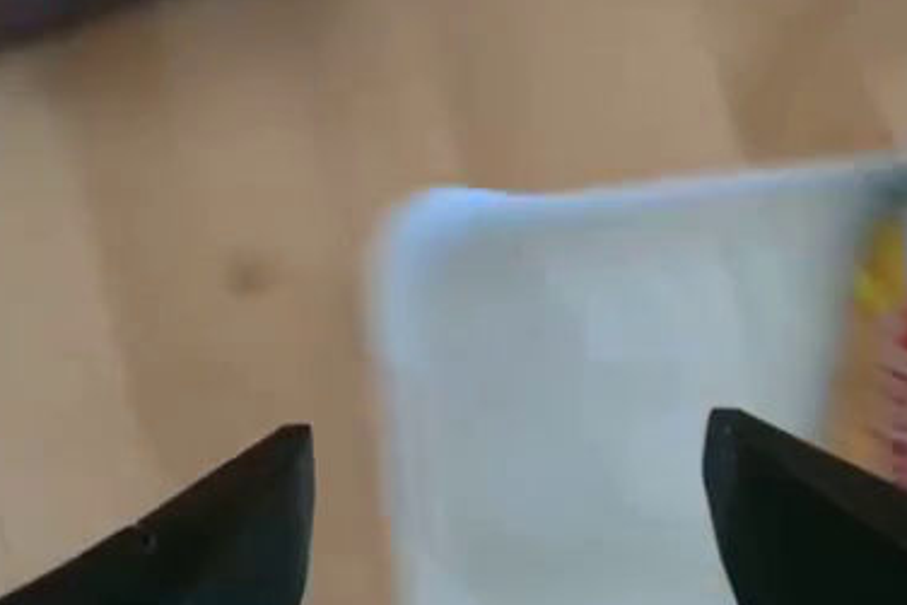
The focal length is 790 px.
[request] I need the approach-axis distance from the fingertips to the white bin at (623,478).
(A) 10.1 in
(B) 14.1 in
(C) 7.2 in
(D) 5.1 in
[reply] (D) 5.1 in
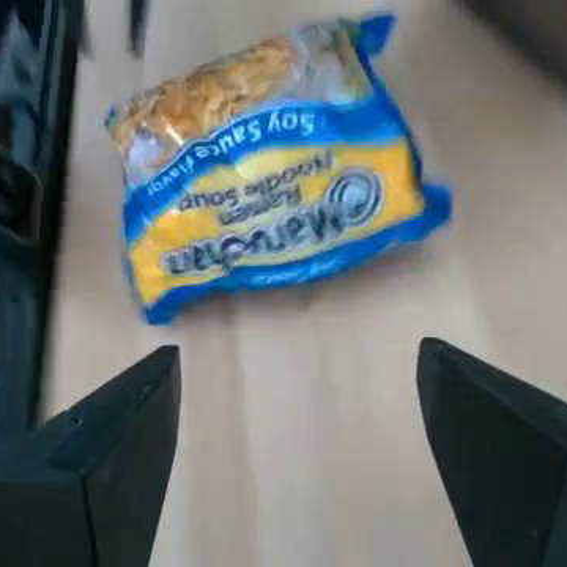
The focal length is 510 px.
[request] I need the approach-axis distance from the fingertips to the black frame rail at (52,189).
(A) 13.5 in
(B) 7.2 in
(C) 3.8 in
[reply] (B) 7.2 in
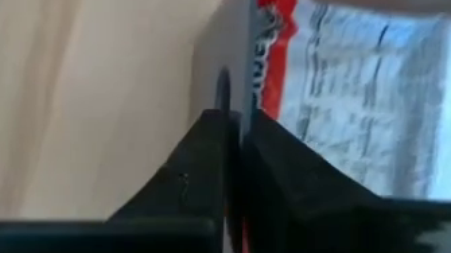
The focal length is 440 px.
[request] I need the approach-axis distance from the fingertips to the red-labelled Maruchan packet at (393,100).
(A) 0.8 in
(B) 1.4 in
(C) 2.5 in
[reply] (B) 1.4 in
